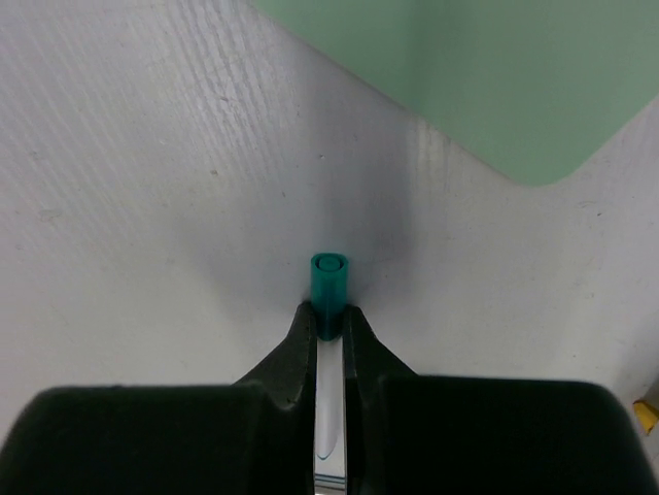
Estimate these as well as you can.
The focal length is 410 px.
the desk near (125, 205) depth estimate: 123 mm
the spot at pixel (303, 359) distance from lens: 92 mm
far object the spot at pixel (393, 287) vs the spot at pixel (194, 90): The spot at pixel (393, 287)
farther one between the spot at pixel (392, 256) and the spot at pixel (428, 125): The spot at pixel (392, 256)
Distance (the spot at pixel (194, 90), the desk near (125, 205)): 45 mm
